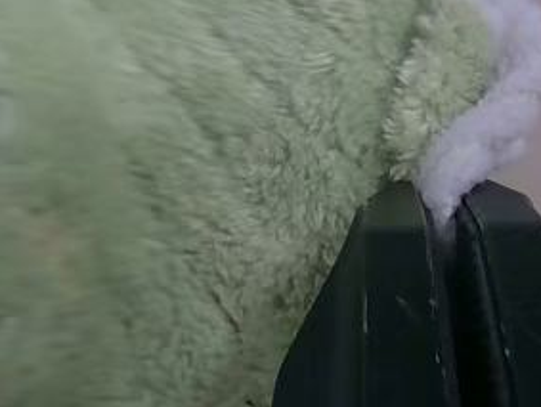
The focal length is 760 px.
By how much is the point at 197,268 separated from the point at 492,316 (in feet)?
0.127

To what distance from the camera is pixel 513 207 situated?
3.54 inches

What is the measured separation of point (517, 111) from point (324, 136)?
0.026m

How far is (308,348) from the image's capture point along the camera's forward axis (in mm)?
70

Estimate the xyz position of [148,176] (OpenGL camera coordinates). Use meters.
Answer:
(-0.015, 0.004, -0.100)

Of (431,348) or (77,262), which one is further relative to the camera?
(77,262)

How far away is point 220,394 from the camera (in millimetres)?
92

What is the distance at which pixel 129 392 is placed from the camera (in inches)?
3.52

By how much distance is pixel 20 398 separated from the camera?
0.276 feet

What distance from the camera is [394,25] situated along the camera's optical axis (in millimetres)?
107

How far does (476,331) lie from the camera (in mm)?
75

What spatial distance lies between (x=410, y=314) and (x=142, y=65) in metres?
0.056

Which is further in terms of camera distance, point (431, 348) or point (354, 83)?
point (354, 83)

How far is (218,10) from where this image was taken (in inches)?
4.31

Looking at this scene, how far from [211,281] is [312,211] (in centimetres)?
1.5

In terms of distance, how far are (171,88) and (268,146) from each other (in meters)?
0.016

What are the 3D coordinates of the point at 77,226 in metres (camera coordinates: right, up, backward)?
(-0.023, -0.003, -0.095)

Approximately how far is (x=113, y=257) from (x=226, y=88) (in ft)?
0.089

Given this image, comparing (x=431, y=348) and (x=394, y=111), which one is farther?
(x=394, y=111)

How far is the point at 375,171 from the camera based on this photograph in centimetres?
9.9

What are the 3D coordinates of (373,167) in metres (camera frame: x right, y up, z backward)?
(0.014, 0.005, -0.099)
